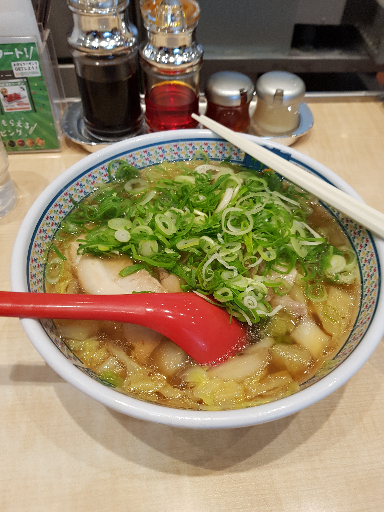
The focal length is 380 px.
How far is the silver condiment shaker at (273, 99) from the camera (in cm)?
40.8
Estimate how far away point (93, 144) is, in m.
0.41
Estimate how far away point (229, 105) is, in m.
0.38
